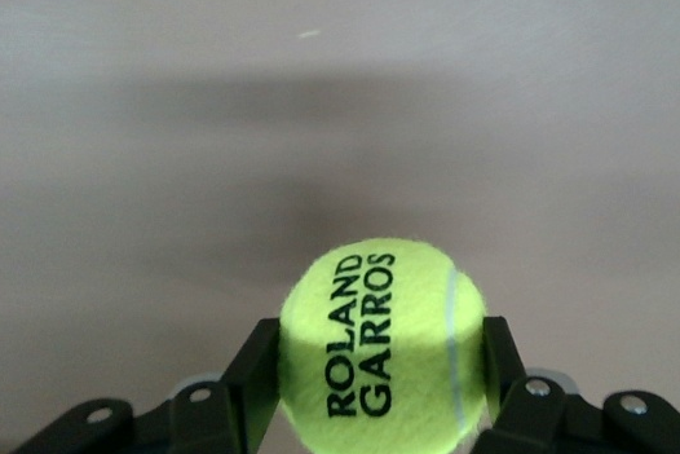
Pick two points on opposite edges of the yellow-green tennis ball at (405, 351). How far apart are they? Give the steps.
True size ~ 5.6 cm
Endpoints: (278, 351), (481, 351)
Size in pixels = 481 - 278 = 203 px
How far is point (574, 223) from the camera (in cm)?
31.9
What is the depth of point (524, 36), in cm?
29.9
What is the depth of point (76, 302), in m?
0.326
